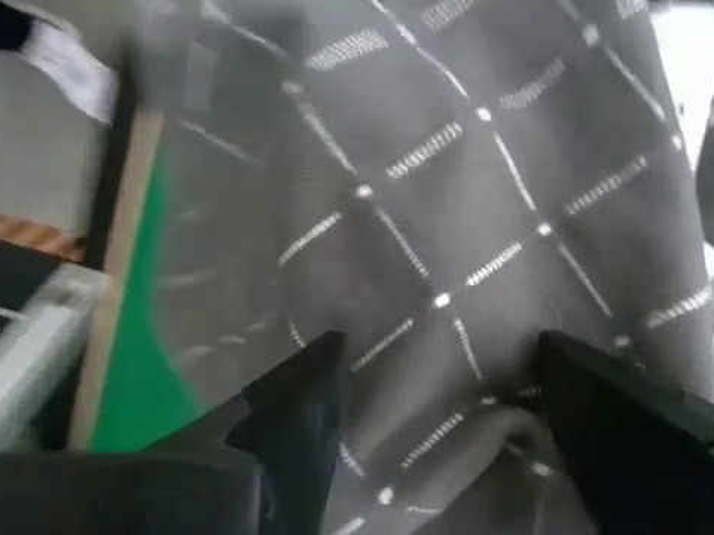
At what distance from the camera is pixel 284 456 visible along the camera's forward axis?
0.219ft

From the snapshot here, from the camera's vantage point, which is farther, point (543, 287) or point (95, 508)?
point (543, 287)

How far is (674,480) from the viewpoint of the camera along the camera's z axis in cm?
6.0

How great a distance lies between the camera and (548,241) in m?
0.110

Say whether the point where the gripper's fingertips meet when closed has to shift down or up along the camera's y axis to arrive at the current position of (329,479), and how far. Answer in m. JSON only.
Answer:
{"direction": "down", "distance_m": 0.021}

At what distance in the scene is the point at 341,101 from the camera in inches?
4.51

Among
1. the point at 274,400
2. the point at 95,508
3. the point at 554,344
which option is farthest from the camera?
the point at 554,344

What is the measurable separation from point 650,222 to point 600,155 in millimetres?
20

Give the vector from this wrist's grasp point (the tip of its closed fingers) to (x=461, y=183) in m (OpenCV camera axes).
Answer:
(0.003, -0.039, 0.002)

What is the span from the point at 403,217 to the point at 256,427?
0.198 ft

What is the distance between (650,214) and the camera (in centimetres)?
10.0

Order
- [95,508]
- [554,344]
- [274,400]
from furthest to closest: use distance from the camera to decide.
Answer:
1. [554,344]
2. [274,400]
3. [95,508]

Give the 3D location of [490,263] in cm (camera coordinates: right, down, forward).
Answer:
(3.1, -0.1, 10.9)

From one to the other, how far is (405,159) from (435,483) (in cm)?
7.3

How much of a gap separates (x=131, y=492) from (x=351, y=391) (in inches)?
2.85

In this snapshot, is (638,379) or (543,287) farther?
(543,287)

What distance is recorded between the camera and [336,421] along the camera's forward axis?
0.093m

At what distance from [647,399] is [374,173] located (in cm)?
7.2

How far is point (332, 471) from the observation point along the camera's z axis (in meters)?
0.093

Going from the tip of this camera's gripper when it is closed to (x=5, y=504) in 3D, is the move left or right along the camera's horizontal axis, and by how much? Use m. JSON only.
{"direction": "left", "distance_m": 0.047}

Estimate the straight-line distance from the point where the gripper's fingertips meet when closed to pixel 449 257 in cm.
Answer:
2.2

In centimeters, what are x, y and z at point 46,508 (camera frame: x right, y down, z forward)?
(-2.3, 1.8, 3.7)

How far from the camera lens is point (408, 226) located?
0.359ft

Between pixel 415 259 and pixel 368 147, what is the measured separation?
1.12 inches

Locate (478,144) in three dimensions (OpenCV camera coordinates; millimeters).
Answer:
(29, -29, 112)

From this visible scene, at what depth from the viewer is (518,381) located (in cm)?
10.8

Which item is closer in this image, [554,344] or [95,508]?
[95,508]
